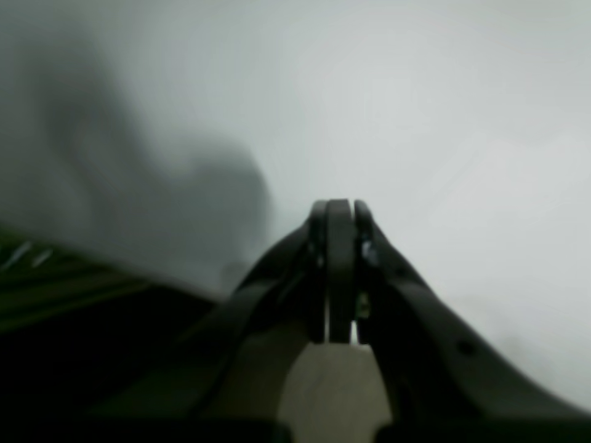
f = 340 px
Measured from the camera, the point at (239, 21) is 0.194 meters away.
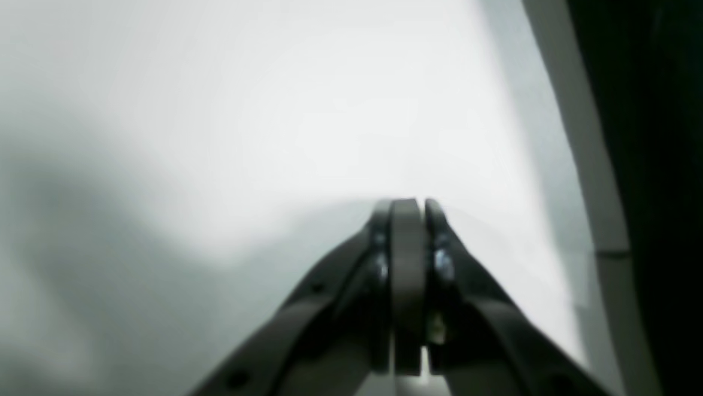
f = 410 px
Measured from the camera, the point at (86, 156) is 0.143 meters away.
